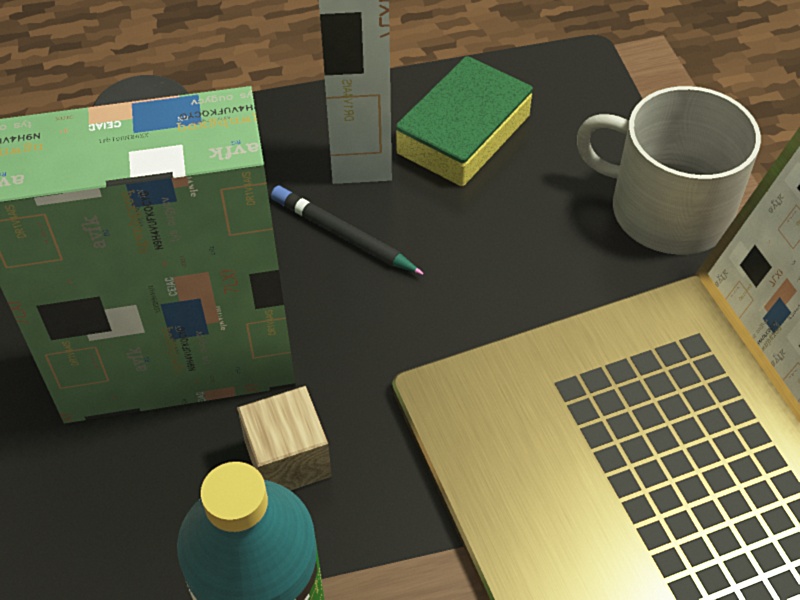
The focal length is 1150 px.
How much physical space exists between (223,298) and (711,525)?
1.079 feet

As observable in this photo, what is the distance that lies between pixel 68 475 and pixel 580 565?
0.331 m

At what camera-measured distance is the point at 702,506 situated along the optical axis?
71.3cm

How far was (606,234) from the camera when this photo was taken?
0.863 m

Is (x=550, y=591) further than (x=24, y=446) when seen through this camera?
No

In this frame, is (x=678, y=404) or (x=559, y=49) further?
(x=559, y=49)

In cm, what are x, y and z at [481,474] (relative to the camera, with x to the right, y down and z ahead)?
(5.2, 11.1, 72.8)

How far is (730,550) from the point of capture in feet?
2.281

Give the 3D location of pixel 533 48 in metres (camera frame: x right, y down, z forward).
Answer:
(0.115, -0.217, 0.989)

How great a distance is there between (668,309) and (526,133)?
8.09 inches

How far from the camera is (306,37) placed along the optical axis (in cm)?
218.2

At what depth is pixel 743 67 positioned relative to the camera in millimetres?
2125

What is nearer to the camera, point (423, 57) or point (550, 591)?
point (550, 591)

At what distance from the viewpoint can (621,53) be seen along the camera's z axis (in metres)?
0.985

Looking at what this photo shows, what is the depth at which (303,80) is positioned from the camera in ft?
6.924

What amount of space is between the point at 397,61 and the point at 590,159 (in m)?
1.323

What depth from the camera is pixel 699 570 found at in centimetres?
68.8
